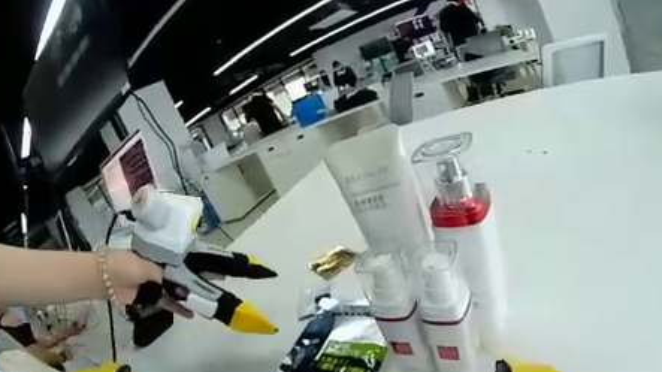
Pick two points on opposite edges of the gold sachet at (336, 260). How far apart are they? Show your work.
Real span: about 6.7 cm
Endpoints: (315, 273), (354, 251)
Span in the image = sqrt((354 - 315)^2 + (273 - 251)^2) = 45 px
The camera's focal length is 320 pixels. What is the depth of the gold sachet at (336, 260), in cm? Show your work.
Distance from the camera = focal length * real span / span in the image = 320 * 6.7 / 45 = 47.6 cm
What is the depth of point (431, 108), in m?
2.116
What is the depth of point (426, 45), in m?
4.211
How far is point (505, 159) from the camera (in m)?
0.488
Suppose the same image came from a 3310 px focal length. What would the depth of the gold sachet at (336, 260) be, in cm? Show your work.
Distance from the camera = focal length * real span / span in the image = 3310 * 6.7 / 45 = 492.8 cm
